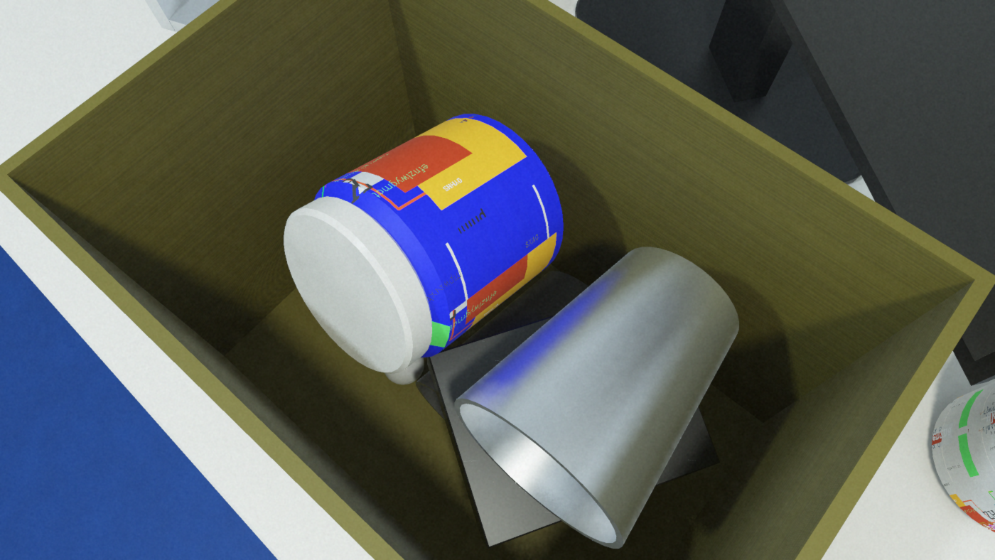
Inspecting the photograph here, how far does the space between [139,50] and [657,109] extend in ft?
1.535

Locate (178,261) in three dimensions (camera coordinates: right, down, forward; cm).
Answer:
(-16.5, -1.0, 36.5)

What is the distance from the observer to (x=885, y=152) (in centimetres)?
35.4

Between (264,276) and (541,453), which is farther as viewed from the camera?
(264,276)

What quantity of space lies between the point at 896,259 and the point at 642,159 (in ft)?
0.366

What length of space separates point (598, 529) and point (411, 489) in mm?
168

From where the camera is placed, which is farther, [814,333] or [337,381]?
[337,381]

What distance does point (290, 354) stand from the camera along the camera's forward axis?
0.458m

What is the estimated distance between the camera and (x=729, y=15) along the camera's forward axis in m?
0.504

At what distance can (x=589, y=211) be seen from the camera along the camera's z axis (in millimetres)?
388

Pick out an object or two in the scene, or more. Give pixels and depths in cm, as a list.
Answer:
- cup (605, 391): 25.0 cm

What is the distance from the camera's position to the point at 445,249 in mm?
280

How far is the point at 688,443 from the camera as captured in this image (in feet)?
1.064

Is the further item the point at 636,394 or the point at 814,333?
the point at 814,333

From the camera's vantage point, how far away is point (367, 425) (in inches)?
17.25

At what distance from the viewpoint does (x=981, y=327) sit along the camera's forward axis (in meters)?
0.315

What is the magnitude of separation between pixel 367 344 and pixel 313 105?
0.475 ft

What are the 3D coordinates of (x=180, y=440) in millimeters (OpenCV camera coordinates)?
(-198, 100, 439)
